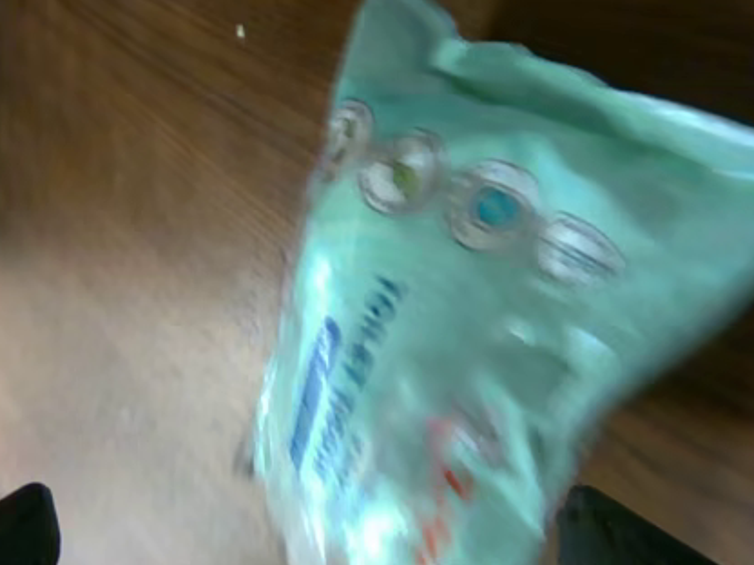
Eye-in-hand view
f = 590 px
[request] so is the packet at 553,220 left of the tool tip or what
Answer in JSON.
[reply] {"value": false}
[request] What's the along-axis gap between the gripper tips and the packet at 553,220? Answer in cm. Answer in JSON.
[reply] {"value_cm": 0.8}
